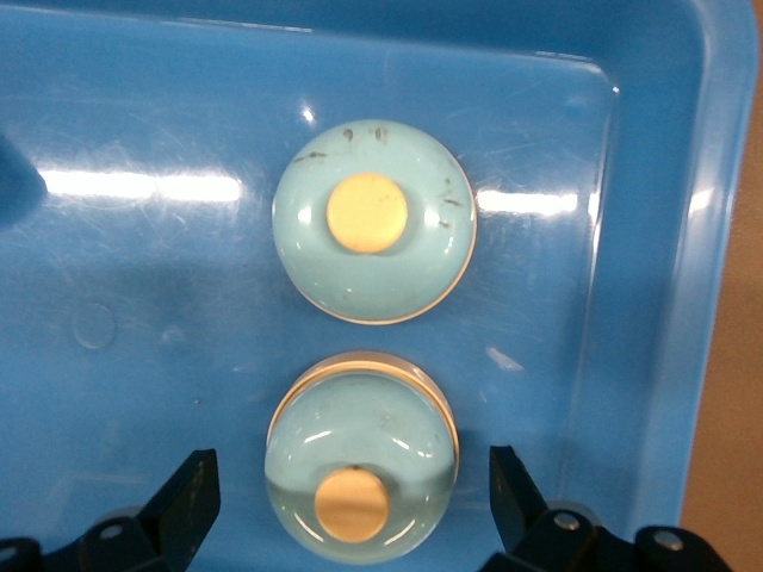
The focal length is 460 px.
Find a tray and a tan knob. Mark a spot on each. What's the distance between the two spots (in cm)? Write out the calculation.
Tray: pixel (157, 328), depth ≈ 16.3 cm
Tan knob: pixel (351, 497), depth ≈ 12.0 cm
Difference across the image ≈ 8.2 cm
Depth difference = 16.3 - 12.0 = 4.3 cm
Total distance = √(difference across the image² + depth difference²) = √(8.2² + 4.3²) = 9.3 cm
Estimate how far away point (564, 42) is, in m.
0.144
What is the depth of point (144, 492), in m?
0.168
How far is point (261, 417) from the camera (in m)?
0.164
